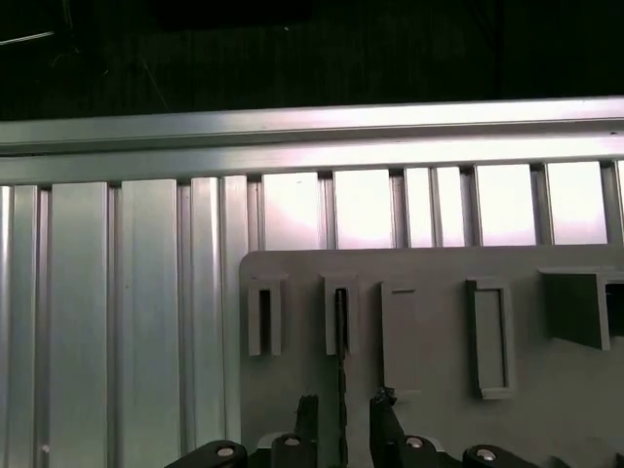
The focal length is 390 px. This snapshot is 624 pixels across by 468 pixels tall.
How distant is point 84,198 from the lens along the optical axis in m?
0.21

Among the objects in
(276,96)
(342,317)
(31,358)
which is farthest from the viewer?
(276,96)

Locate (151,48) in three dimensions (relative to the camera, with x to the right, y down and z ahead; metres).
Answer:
(-0.429, -0.516, 1.034)

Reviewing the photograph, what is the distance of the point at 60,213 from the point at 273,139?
0.409 feet

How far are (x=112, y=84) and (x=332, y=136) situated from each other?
1.04m

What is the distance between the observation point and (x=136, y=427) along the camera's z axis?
8.05 inches

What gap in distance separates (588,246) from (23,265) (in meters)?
0.31

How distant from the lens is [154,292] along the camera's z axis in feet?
0.69

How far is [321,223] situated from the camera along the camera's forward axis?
0.21 meters

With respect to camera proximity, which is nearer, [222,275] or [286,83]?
[222,275]

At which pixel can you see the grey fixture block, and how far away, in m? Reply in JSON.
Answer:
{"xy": [429, 410], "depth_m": 0.201}

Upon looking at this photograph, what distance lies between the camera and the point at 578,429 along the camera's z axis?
0.658 feet

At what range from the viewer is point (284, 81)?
1031 millimetres

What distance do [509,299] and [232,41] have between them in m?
1.06

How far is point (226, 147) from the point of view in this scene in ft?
0.71

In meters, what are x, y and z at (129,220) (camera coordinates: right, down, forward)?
(-0.100, -0.010, 0.212)

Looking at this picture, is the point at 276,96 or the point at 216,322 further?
the point at 276,96

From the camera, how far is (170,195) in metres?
0.21
